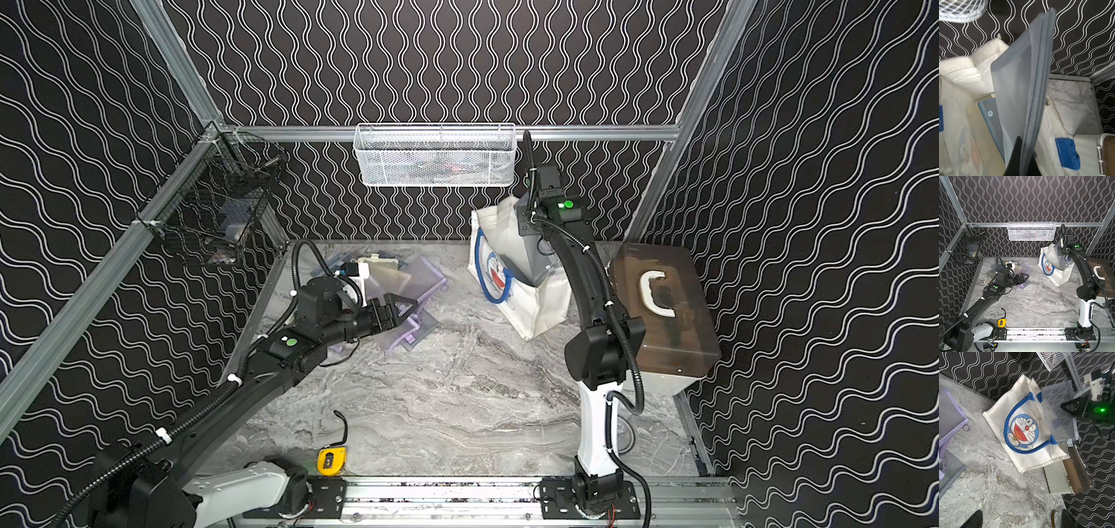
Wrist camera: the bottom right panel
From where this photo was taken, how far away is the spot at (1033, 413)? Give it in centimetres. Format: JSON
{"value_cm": 35.0}
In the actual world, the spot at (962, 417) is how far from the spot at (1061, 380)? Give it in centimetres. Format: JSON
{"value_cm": 59.3}
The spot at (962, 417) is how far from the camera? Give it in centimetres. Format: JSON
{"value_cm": 31.3}
